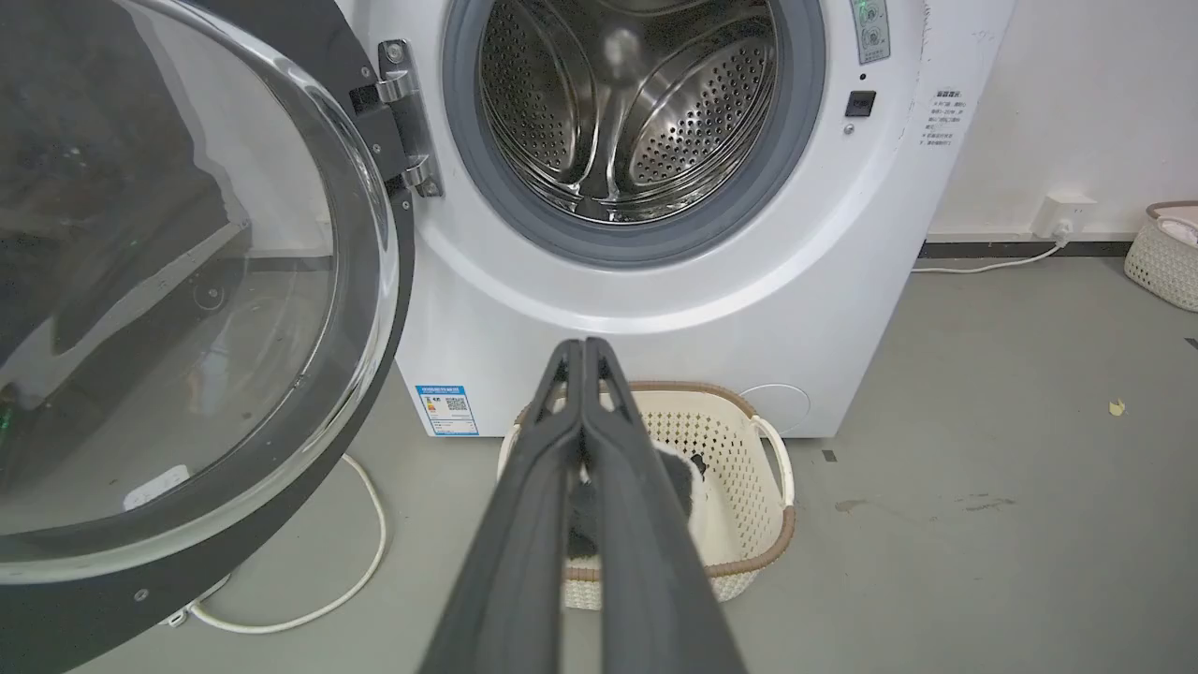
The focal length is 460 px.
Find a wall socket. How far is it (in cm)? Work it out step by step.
Pixel: (1067, 209)
Endpoints: (1052, 238), (1075, 193)
Size in the image = √((1075 - 1052)² + (238 - 193)²) = 51 px
True size ≈ 10.2 cm
Distance = focal length × true size / size in the image = 460 × 10.2 / 51 = 92.0 cm
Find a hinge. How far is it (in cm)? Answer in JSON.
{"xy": [401, 96], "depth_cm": 39.3}
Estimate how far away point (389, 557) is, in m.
0.584
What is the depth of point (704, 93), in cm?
65.9
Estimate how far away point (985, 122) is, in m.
0.864
